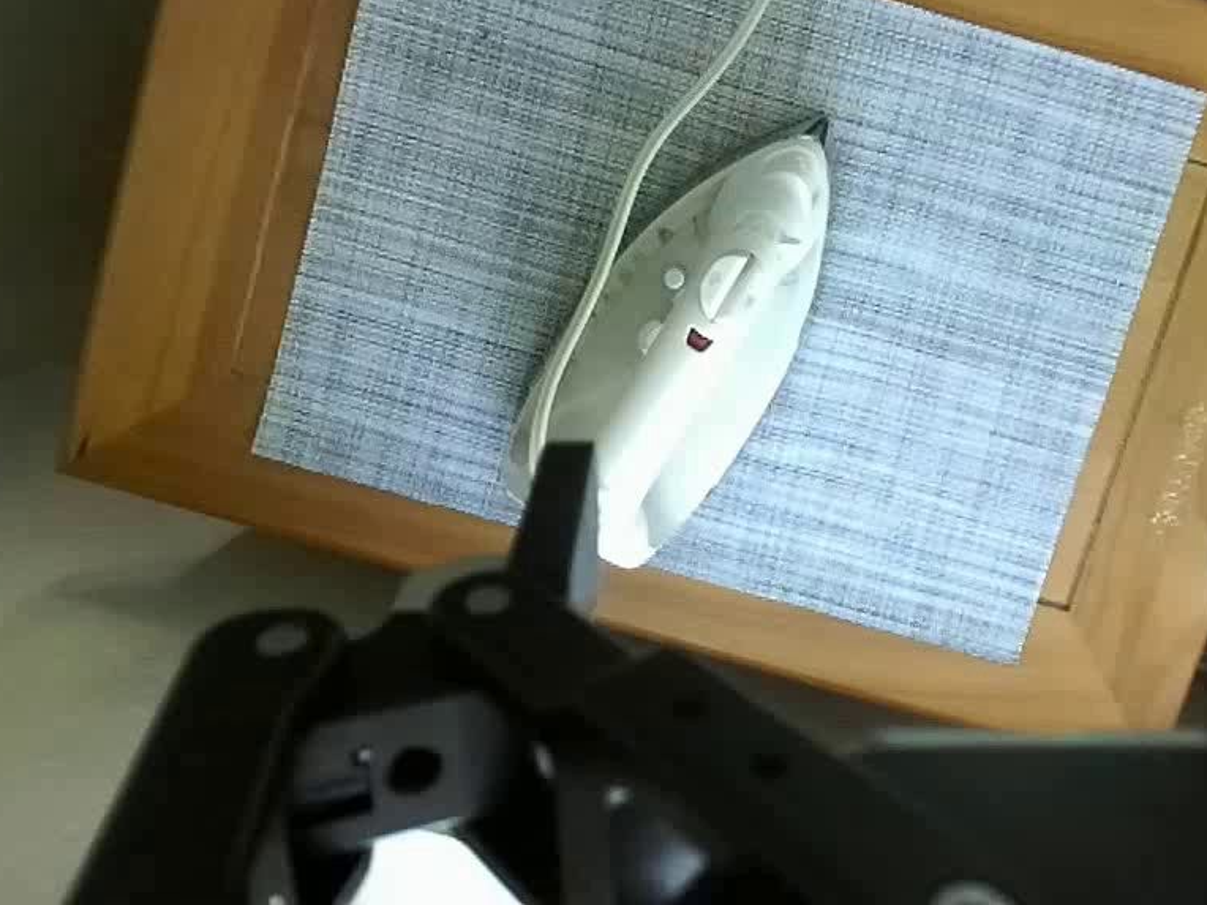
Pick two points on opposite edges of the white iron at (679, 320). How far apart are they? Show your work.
Physical size: about 10.4 cm
Opposite edges: (606, 284), (784, 373)
Size in the image = sqrt((784 - 606)^2 + (373 - 284)^2) = 199 px
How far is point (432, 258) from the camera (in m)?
0.64
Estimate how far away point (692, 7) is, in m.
0.62
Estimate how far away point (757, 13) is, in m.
0.56
